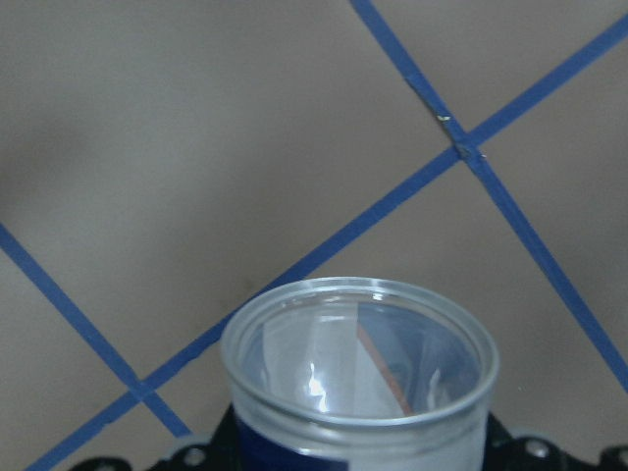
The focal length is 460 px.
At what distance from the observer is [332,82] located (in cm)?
24.9

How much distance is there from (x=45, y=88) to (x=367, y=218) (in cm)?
18.8

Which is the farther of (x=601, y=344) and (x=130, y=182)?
(x=601, y=344)

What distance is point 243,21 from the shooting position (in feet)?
0.795

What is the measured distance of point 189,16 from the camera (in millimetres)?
241

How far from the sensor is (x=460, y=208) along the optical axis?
26.3 centimetres

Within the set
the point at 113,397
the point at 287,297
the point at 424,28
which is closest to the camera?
the point at 287,297

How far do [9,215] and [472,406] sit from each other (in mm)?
256

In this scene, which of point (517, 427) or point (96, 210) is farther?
point (517, 427)

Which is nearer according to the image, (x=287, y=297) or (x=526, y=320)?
(x=287, y=297)

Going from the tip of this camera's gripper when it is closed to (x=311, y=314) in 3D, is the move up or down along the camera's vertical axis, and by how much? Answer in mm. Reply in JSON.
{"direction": "up", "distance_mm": 24}

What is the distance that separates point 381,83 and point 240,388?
7.07 inches

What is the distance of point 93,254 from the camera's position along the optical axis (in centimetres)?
25.6

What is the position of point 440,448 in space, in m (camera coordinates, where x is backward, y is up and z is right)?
(-0.126, -0.059, 0.035)

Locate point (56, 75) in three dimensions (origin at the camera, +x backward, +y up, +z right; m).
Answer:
(-0.242, 0.087, -0.138)

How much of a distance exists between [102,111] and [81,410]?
17.4 cm

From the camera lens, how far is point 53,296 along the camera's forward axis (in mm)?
258

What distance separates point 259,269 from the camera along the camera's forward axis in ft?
0.860

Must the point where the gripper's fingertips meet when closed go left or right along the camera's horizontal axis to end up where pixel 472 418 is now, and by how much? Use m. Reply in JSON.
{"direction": "right", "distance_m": 0.030}

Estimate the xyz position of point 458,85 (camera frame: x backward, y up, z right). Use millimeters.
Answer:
(-252, 84, 79)

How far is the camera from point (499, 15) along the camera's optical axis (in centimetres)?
24.8

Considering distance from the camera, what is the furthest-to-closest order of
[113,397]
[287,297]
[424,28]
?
[113,397], [424,28], [287,297]

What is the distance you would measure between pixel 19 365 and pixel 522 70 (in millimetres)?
333

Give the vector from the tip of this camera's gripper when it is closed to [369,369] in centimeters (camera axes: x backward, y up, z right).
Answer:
(-3.2, 0.2, 1.1)

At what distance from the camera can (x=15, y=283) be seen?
0.256 m

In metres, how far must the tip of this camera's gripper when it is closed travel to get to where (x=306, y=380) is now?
0.032
